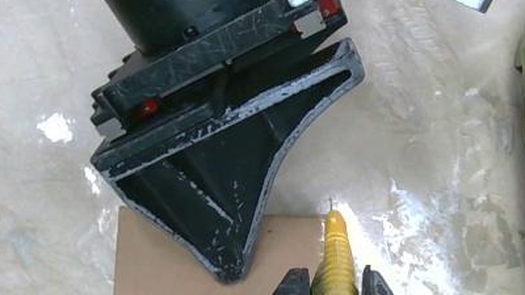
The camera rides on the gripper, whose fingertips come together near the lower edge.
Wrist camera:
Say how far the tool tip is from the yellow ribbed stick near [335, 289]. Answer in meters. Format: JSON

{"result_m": 0.019}

